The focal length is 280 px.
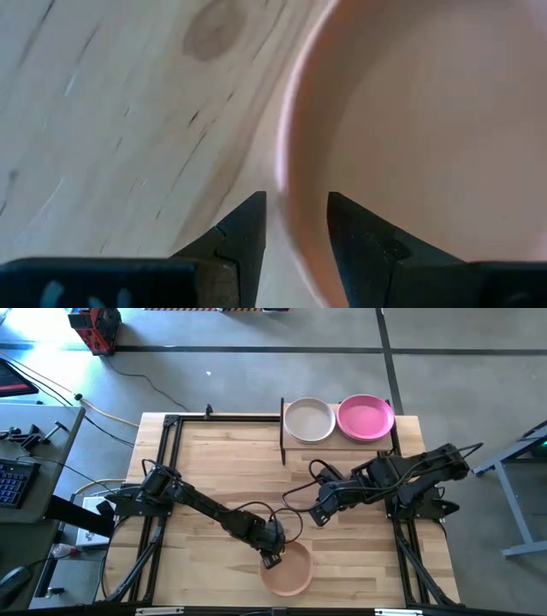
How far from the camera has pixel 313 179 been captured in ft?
0.390

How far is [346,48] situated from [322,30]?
1.3 cm

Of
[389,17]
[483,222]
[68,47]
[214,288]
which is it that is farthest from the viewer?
[483,222]

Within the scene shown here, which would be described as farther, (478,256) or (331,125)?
(478,256)

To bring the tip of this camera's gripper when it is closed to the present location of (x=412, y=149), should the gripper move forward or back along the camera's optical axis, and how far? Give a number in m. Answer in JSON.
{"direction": "forward", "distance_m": 0.022}

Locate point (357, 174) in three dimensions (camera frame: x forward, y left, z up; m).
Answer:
(0.125, -0.037, -0.008)

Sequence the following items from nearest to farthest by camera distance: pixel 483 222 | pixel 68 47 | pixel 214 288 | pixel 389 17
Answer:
pixel 214 288
pixel 68 47
pixel 389 17
pixel 483 222

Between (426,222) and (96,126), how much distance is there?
0.493ft

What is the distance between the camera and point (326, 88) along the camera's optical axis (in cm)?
11.6

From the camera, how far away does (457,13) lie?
0.128 m

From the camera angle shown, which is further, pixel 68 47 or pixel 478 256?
pixel 478 256

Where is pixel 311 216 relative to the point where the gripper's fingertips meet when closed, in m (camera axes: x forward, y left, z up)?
(0.010, -0.006, -0.007)

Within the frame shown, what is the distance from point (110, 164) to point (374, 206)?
11.2 centimetres

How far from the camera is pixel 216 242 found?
65mm

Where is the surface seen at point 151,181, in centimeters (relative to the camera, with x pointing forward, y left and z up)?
(10.5, 4.7, -0.9)

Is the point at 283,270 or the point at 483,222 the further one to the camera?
the point at 483,222

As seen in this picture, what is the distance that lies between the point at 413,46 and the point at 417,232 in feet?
0.290

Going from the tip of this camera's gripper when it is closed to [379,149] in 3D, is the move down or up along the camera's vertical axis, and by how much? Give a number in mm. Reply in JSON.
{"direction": "up", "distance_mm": 22}

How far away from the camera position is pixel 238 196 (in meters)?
0.114

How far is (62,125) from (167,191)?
42 mm

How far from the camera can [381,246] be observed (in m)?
0.065

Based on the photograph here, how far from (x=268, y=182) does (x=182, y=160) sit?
0.036 m

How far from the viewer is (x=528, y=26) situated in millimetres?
138

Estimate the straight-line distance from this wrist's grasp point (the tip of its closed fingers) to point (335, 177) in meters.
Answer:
0.023

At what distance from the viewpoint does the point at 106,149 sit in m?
0.099

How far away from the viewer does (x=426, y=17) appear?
0.124 meters

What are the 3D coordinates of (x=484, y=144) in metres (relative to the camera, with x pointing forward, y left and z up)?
(0.141, -0.108, 0.006)
